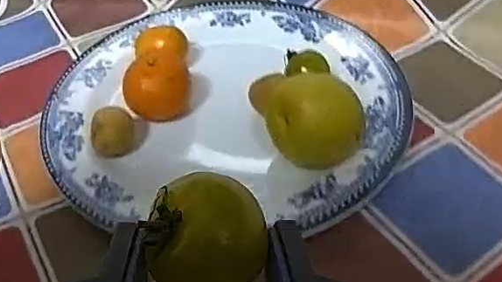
Q1. Would a gripper moving from the big yellow-green fruit seen at (311, 111) to the green fruit seen at (205, 230) need to go leftward in the frame?
A1. yes

Q2. Would choosing the big yellow-green fruit seen at (311, 111) be an error if the request was for whichever of the big yellow-green fruit seen at (311, 111) and the green fruit seen at (205, 230) is further left in the image?
A2. yes

Q3. In a nearest-first ordering of the green fruit seen at (205, 230) and the big yellow-green fruit seen at (311, 111) by distance from the camera, would placing the big yellow-green fruit seen at (311, 111) second be wrong or correct?
A3. correct

Q4. Would someone be mistaken to describe the green fruit seen at (205, 230) as smaller than the big yellow-green fruit seen at (311, 111)?
A4. no

